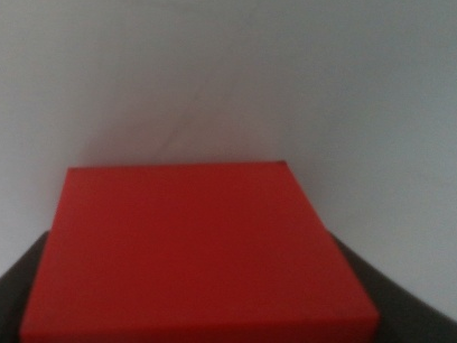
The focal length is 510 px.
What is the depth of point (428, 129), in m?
0.12
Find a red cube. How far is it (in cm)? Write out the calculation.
Pixel: (193, 257)
Edge pixels: (44, 252), (339, 252)
Size in the image = 339 - 44 = 295 px
True size ≈ 5.6 cm
Distance from the camera = focal length × true size / size in the image = 510 × 5.6 / 295 = 9.7 cm
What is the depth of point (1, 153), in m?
0.12
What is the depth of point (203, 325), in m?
0.08
